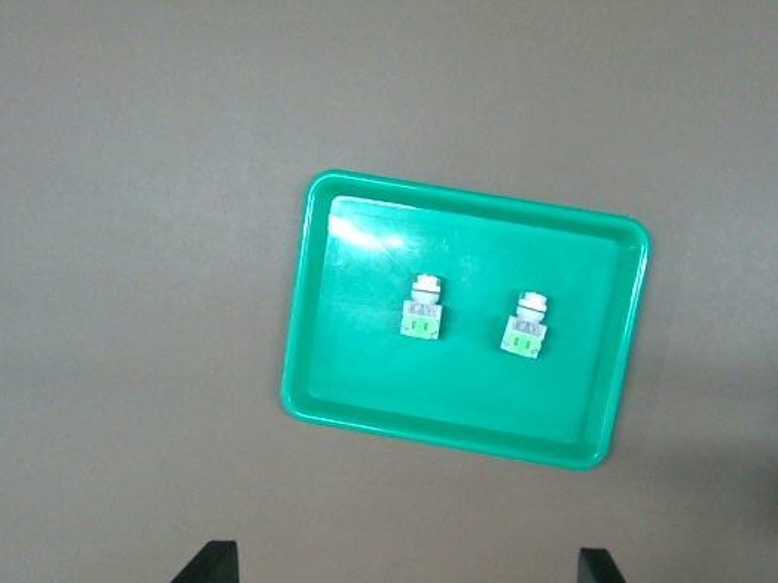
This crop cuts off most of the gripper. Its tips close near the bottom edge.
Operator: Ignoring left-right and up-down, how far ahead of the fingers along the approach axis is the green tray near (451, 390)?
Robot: 44.1 cm.
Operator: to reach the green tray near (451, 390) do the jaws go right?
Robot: yes
